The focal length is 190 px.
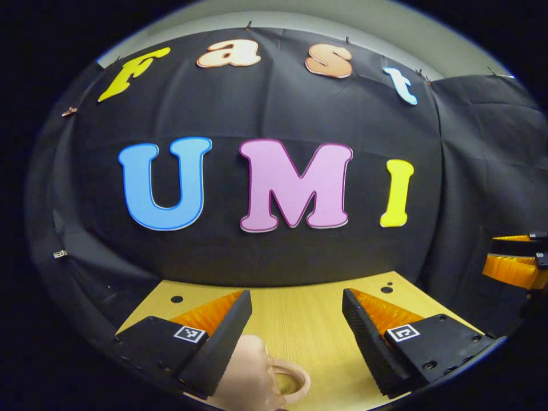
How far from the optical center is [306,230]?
60.4cm

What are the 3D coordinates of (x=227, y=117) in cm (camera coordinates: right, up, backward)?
(-15.3, 30.6, -50.0)

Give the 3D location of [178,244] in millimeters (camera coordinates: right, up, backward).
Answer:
(-354, -156, -598)

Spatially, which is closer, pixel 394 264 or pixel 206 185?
pixel 206 185

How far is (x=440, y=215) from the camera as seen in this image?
0.631m

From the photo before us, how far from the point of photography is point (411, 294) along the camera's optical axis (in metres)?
0.511

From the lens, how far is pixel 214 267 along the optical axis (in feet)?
2.092

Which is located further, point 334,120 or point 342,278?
point 342,278

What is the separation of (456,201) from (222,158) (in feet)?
3.381

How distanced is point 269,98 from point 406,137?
1.814 ft

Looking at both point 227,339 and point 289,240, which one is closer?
point 227,339

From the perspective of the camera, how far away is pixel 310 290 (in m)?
0.669

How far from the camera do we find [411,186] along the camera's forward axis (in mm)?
599

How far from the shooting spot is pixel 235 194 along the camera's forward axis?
559 millimetres

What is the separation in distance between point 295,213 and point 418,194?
54.7cm

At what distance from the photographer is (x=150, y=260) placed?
63.5 centimetres

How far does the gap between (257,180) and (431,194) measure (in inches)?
29.76
